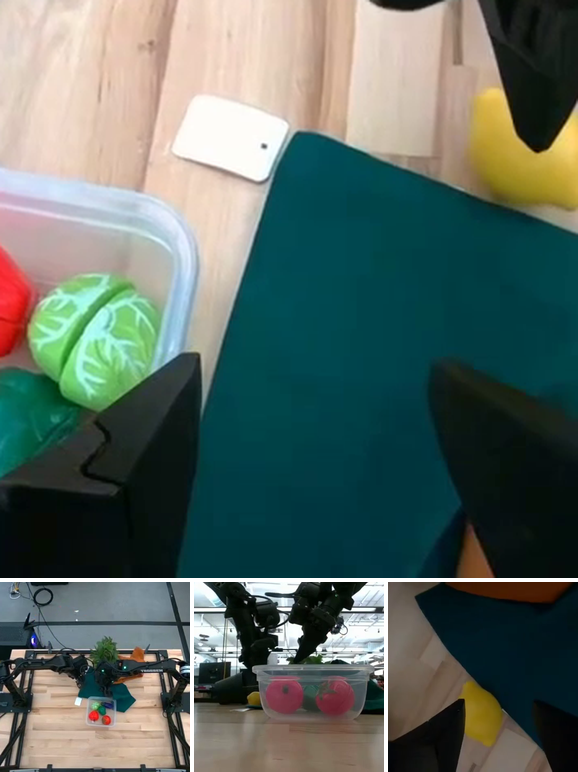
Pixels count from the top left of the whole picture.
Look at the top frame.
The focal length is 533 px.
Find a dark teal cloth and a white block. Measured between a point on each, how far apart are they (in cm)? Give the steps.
Dark teal cloth: pixel (445, 332), depth ≈ 22.6 cm
White block: pixel (230, 137), depth ≈ 25.8 cm
Offset in the image plane ≈ 13.1 cm
Depth offset = 25.8 - 22.6 = 3.2 cm
Total distance = sqrt(offset in the image plane^2 + depth offset^2) = sqrt(13.1^2 + 3.2^2) = 13.5 cm
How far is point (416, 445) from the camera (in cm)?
21.4
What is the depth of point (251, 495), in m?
0.214
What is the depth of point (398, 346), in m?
0.226
